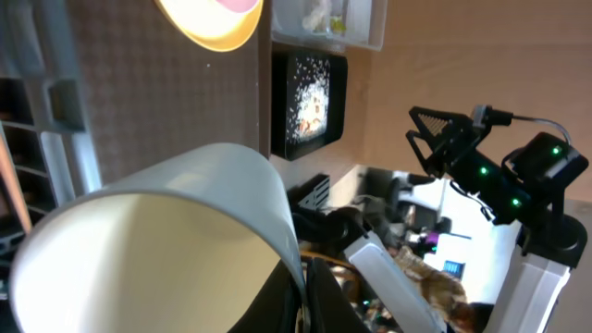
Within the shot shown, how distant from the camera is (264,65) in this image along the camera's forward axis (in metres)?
0.457

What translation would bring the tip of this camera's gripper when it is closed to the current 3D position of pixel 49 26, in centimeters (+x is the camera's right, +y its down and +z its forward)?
(-12.6, -10.6, 5.6)

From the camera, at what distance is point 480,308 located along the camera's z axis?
0.470 metres

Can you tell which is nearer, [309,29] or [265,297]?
[265,297]

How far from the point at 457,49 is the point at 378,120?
30.7 centimetres

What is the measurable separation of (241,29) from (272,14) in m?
0.093

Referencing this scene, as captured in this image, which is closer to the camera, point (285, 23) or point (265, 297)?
point (265, 297)

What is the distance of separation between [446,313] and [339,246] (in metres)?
0.208

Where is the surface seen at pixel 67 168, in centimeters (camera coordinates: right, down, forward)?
(-14.6, 0.1, 18.8)

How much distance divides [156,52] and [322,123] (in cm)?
44.1

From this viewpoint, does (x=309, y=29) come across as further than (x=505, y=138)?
No

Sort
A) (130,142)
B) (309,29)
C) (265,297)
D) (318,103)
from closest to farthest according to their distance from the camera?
(265,297) → (130,142) → (309,29) → (318,103)

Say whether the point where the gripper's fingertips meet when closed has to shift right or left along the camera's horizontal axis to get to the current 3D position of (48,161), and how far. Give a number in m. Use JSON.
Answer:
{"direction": "left", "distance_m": 0.160}

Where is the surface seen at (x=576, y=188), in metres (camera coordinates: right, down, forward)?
(0.774, 0.058, 0.827)

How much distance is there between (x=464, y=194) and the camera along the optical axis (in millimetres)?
458

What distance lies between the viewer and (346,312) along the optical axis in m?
0.061

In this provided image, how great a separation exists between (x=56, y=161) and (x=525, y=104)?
103.1cm

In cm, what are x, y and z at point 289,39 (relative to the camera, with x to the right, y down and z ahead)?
(-1.6, -21.8, 50.9)

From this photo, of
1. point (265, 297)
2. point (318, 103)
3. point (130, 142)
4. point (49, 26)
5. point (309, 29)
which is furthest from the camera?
point (318, 103)

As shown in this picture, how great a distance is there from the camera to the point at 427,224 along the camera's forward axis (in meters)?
3.823

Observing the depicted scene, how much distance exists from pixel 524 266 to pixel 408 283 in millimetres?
170

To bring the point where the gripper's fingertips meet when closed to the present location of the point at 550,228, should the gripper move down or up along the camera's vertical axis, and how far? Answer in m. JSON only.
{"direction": "down", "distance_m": 0.048}

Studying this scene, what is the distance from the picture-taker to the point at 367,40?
67.3cm

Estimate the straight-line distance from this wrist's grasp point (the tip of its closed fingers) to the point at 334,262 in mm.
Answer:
465

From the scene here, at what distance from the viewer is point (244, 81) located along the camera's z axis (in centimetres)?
43.4

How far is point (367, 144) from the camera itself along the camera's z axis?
1060 mm

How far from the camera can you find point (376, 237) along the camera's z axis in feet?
1.777
